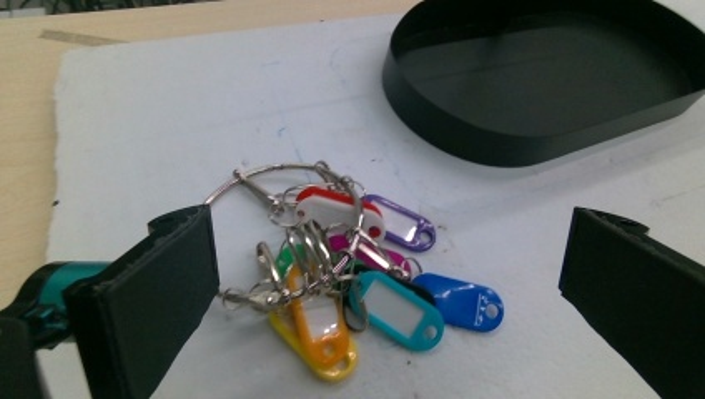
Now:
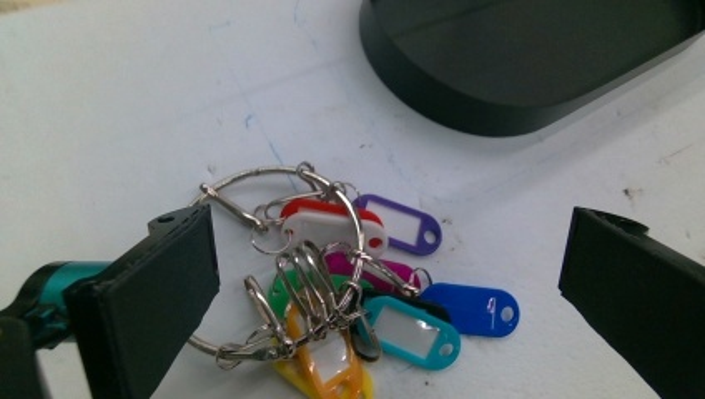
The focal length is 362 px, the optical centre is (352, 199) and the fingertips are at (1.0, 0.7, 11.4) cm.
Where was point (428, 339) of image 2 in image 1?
[413, 319]
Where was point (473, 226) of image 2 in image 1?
[466, 234]
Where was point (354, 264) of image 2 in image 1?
[352, 240]
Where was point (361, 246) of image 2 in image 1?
[360, 224]
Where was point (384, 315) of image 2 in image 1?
[374, 289]
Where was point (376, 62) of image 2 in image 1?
[393, 98]
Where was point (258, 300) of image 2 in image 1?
[266, 264]
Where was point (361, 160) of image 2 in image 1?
[371, 170]
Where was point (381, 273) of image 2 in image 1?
[376, 254]
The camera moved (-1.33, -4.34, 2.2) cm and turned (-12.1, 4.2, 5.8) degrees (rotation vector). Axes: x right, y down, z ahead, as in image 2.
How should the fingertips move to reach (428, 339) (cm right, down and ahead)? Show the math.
Match in image 1: (413, 319)
Lens distortion: small
Without the rotation = (413, 319) rotated by (12.1, -4.2, -5.8) degrees = (391, 233)
Parallax in y = 233 - 339 = -106 px
Pixels from centre = 233 - 199 = 34 px
Depth = (focal length × move down - pixels from centre × move ahead) / parallax = (362 × (-4.34) - 34 × 2.2) / (-106) = (-1571.08 - 74.8) / (-106) = -1645.88 / (-106) = 15.5 cm
Right of the camera = (x - centre x) × depth / focal length = (428 - 352) × 15.5 / 362 = 3.3 cm
Down from the camera = (y - centre y) × depth / focal length = (339 - 199) × 15.5 / 362 = 6.0 cm
Offset = (right, down, depth) - fingertips = (3.3, 6.0, 15.5) - (1.0, 0.7, 11.4) = (2.3, 5.3, 4.1) cm
Between the fingers? no
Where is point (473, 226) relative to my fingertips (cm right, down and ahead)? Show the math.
Match in image 1: (466, 234)
Lens distortion: small
Without the rotation = (466, 234) rotated by (12.1, -4.2, -5.8) degrees = (437, 147)
Parallax in y = 147 - 226 = -79 px
Pixels from centre = 147 - 199 = -52 px
Depth = (focal length × move down - pixels from centre × move ahead) / parallax = (362 × (-4.34) - (-52) × 2.2) / (-79) = (-1571.08 - (-114.4)) / (-79) = -1456.68 / (-79) = 18.4 cm
Right of the camera = (x - centre x) × depth / focal length = (473 - 352) × 18.4 / 362 = 6.2 cm
Down from the camera = (y - centre y) × depth / focal length = (226 - 199) × 18.4 / 362 = 1.4 cm
Offset = (right, down, depth) - fingertips = (6.2, 1.4, 18.4) - (1.0, 0.7, 11.4) = (5.2, 0.7, 7.0) cm
Between the fingers? no
